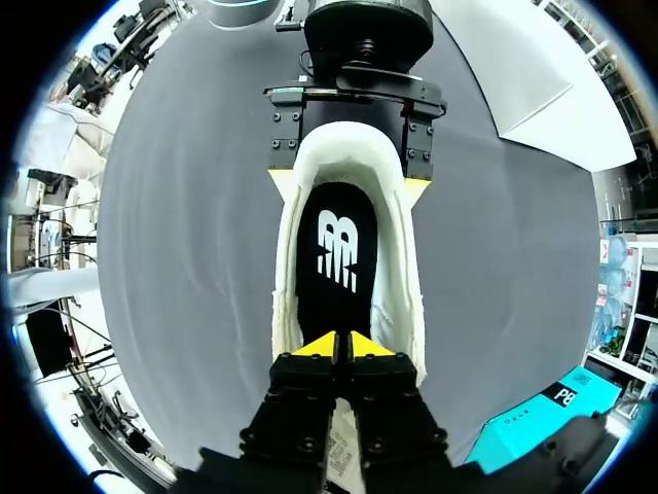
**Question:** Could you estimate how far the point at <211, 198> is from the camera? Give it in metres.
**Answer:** 0.192 m.

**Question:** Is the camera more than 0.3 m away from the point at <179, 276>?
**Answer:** No.

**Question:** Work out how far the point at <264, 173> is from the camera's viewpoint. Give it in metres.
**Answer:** 0.191 m.

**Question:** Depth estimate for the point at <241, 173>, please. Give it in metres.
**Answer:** 0.191 m.

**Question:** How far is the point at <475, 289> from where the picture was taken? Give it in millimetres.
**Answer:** 191 mm.

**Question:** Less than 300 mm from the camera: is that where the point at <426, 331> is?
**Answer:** Yes.

